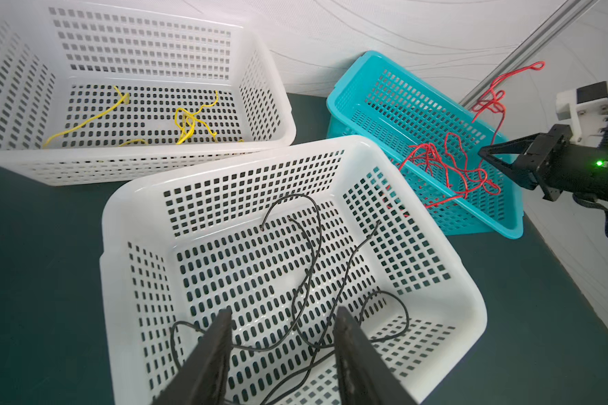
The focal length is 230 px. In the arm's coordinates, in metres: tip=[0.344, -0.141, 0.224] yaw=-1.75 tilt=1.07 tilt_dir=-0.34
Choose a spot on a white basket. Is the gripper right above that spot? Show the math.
White basket: at (190, 260)
Where the gripper would land: (231, 343)
Error right in the image ≈ -0.061 m
Error up in the image ≈ 0.083 m
Image right, in the arm's axes = (cos(yaw), sin(yaw)) = (cos(-1.75), sin(-1.75)) = (-0.178, -0.984)
Image up, in the arm's axes = (-sin(yaw), cos(yaw)) = (0.984, -0.178)
Move = error right * image right + error up * image up = -0.061 * (-0.178, -0.984) + 0.083 * (0.984, -0.178) = (0.093, 0.045) m
Target = tip + move = (0.344, -0.141) + (0.093, 0.045) = (0.437, -0.096) m
Distance to move = sqrt(0.093^2 + 0.045^2) = 0.103 m
Lined up (within 0.02 m)? 0.103 >= 0.02, so no
